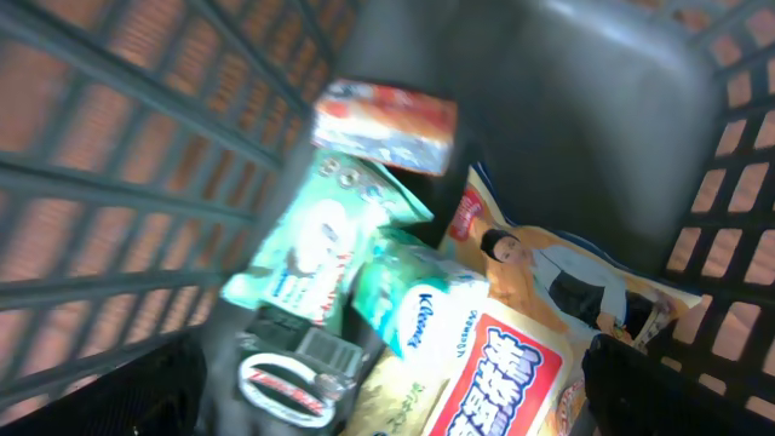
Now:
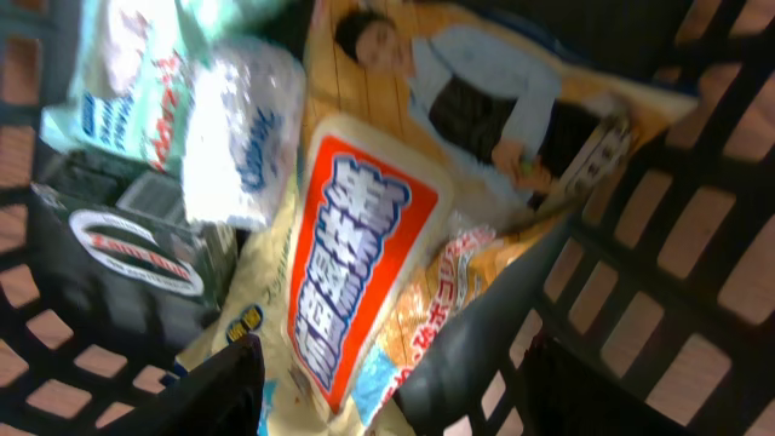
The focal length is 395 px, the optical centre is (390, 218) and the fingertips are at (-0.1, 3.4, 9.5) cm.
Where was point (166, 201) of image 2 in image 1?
[327, 350]
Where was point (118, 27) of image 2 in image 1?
[317, 232]
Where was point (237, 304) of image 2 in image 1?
[365, 431]
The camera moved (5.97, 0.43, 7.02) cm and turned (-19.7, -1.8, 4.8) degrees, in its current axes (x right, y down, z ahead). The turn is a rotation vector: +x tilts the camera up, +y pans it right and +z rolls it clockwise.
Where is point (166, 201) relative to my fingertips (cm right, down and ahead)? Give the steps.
Match in image 1: (327, 350)
Lens distortion: small
Corrected for the turn = (327, 350) rotated by (19.7, 1.8, -4.8) degrees = (348, 213)
Shift in x = 348 - 166 = 182 px
Pixels from centre = 348 - 390 = -42 px
Depth = (focal length × move right - pixels from centre × move ahead) / shift = (395 × 5.97 - (-42) × 7.02) / 182 = (2358.15 - (-294.84)) / 182 = 2652.99 / 182 = 14.6 cm
Right of the camera = (x - centre x) × depth / focal length = (166 - 390) × 14.6 / 395 = -8.3 cm
Down from the camera = (y - centre y) × depth / focal length = (201 - 218) × 14.6 / 395 = -0.6 cm
From the fingertips = (right, down, depth) - fingertips = (-8.3, -0.6, 14.6) - (-0.1, 3.4, 9.5) = (-8.2, -4.0, 5.1) cm
Between the fingers? no
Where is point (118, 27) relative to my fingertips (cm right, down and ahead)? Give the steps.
Match in image 1: (317, 232)
Lens distortion: small
Corrected for the turn = (317, 232) rotated by (19.7, 1.8, -4.8) degrees = (322, 99)
Shift in x = 322 - 118 = 204 px
Pixels from centre = 322 - 390 = -68 px
Depth = (focal length × move right - pixels from centre × move ahead) / shift = (395 × 5.97 - (-68) × 7.02) / 204 = (2358.15 - (-477.36)) / 204 = 2835.51 / 204 = 13.9 cm
Right of the camera ≈ -9.7 cm
Down from the camera ≈ -6.8 cm
From the fingertips = (right, down, depth) - fingertips = (-9.7, -6.8, 13.9) - (-0.1, 3.4, 9.5) = (-9.6, -10.2, 4.4) cm
Between the fingers? no
